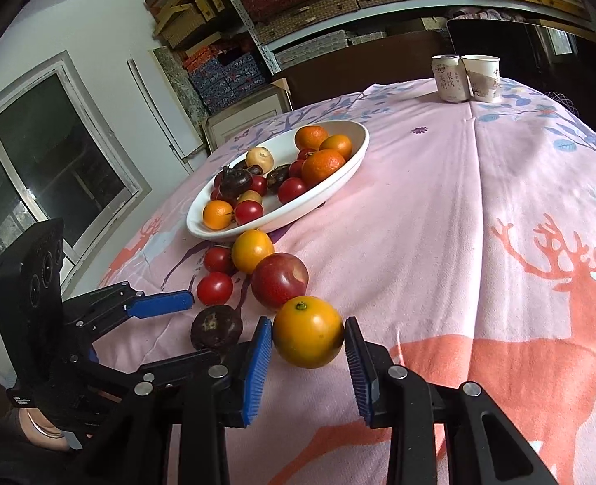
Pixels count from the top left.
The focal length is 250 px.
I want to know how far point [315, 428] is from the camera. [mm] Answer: 106 mm
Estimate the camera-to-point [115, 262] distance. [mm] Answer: 436 mm
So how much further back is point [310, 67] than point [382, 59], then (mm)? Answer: 169 mm
